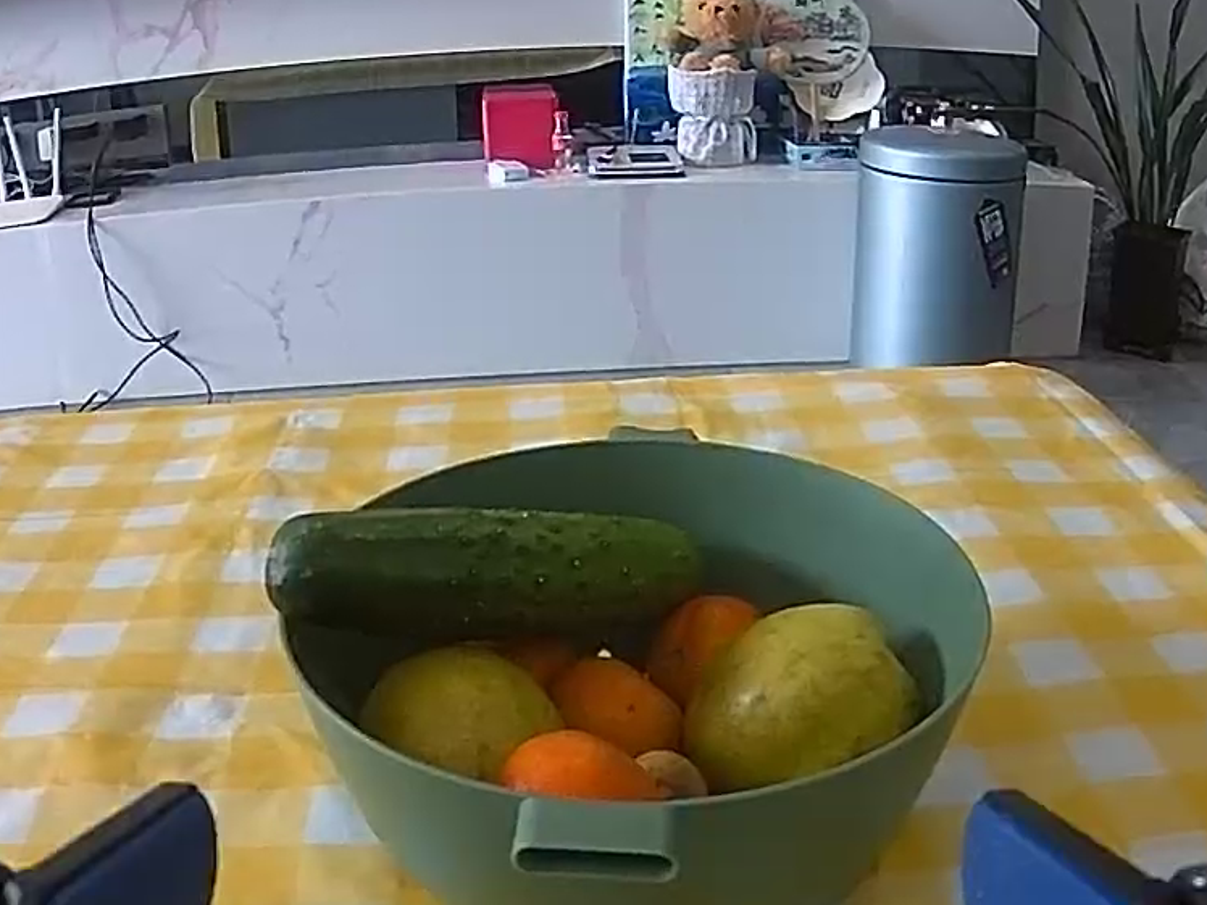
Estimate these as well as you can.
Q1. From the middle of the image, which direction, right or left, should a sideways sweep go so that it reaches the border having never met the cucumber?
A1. Right

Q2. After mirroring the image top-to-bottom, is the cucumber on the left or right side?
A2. Left

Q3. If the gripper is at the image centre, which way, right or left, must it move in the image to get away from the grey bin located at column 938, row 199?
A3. Left

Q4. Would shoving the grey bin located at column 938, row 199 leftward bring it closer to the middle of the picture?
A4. Yes

